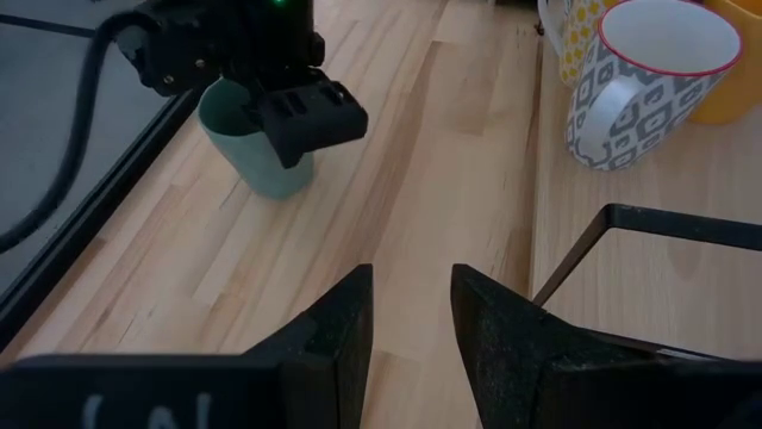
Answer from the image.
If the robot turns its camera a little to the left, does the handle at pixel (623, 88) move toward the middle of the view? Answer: No
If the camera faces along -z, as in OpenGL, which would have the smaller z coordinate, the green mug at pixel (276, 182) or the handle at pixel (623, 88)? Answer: The green mug
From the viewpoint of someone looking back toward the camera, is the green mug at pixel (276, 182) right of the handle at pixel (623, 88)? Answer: Yes
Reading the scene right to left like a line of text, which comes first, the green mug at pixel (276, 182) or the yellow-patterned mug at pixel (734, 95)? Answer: The yellow-patterned mug
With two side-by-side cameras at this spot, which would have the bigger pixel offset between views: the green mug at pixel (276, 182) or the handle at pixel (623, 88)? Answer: The handle
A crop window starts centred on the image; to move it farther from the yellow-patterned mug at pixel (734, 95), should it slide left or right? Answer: Left
